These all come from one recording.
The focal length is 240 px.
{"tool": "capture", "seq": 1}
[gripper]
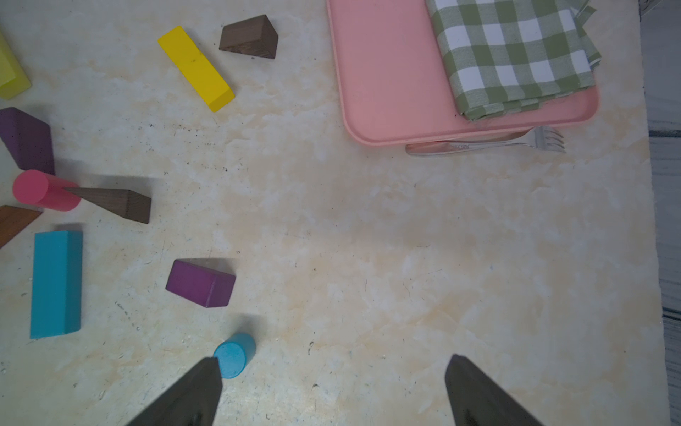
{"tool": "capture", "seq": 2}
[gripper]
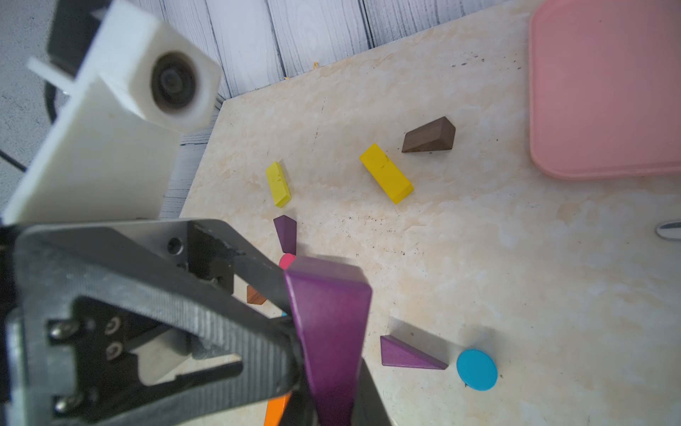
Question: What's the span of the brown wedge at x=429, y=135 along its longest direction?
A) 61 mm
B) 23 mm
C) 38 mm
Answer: A) 61 mm

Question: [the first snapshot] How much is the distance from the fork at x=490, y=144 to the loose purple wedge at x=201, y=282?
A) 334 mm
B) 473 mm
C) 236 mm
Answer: A) 334 mm

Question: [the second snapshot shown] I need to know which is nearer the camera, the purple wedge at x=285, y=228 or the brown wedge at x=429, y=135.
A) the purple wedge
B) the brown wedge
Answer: B) the brown wedge

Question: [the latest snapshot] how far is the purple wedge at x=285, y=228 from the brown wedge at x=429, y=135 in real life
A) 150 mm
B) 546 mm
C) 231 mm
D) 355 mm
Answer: C) 231 mm

